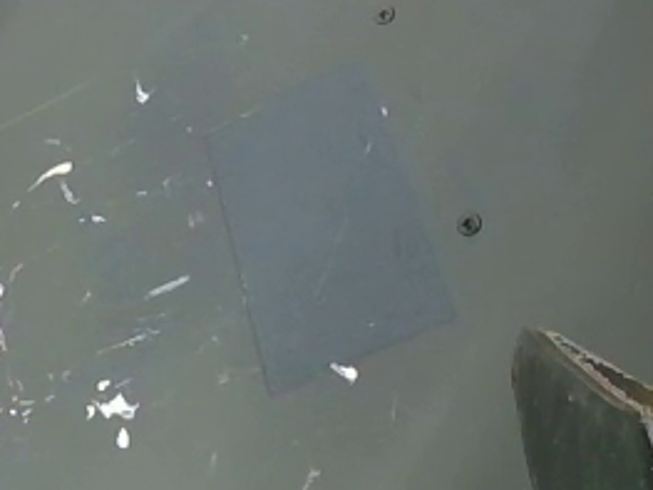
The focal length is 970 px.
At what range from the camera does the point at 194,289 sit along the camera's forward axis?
0.26 meters

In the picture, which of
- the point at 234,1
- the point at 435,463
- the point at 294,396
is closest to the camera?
the point at 435,463

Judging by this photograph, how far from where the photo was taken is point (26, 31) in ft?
1.07

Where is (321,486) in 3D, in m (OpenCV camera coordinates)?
(-0.001, 0.056, 0.229)

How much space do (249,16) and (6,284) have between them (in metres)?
0.11

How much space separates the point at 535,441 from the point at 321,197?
124 mm

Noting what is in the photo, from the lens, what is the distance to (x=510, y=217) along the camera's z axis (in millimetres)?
232

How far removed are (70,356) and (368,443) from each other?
3.72 inches

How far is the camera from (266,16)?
28.5cm

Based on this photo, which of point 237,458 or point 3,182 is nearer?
point 237,458

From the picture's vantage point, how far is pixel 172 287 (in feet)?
0.87

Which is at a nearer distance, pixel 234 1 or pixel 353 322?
pixel 353 322

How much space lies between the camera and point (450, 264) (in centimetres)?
23.4

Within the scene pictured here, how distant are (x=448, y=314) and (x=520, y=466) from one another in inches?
1.51

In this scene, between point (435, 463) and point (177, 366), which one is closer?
point (435, 463)

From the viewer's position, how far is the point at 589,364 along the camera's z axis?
130mm

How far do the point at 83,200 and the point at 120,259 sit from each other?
0.03 m

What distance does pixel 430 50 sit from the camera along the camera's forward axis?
257 mm

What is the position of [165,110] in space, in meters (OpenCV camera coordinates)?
(-0.049, -0.040, 0.289)

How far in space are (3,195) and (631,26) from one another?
0.19 meters

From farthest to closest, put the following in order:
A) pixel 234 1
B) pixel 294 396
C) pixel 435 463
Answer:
pixel 234 1 > pixel 294 396 > pixel 435 463

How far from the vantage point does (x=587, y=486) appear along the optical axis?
0.12 m

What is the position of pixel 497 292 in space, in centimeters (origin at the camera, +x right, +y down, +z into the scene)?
(3.9, 1.1, 22.7)
